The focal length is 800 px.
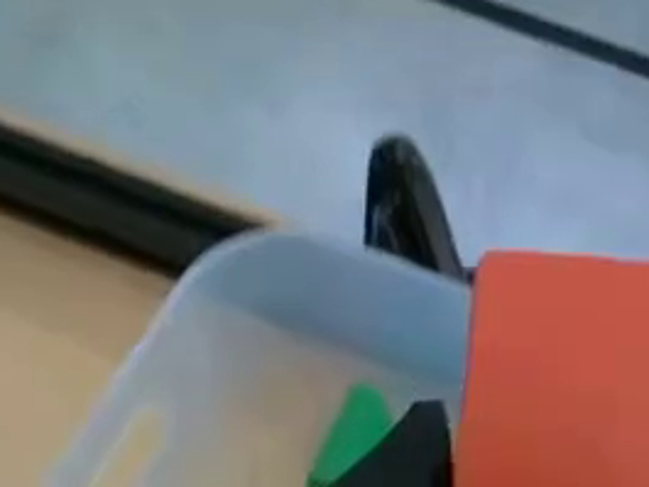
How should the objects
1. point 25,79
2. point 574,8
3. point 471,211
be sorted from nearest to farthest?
point 471,211 → point 25,79 → point 574,8

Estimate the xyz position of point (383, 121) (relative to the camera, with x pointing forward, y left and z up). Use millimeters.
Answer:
(1504, -115, 225)

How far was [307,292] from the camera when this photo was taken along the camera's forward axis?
0.195 meters

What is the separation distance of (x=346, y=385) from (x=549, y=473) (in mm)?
162

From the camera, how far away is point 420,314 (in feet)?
0.635

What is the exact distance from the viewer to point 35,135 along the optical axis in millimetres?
276

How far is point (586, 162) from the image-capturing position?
1456mm

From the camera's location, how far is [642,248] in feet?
4.385

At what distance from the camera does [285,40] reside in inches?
63.93

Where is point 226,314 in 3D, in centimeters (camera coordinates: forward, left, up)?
(18.6, 2.1, -1.6)

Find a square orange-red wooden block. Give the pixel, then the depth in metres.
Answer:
(603,395), 0.081 metres

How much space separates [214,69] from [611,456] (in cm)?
154.7

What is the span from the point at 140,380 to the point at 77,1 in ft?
5.370

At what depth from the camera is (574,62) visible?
1616mm

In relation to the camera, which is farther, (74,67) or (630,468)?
(74,67)

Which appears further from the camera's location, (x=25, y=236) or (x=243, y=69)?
(x=243, y=69)

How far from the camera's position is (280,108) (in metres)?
1.517

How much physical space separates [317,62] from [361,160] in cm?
25.6
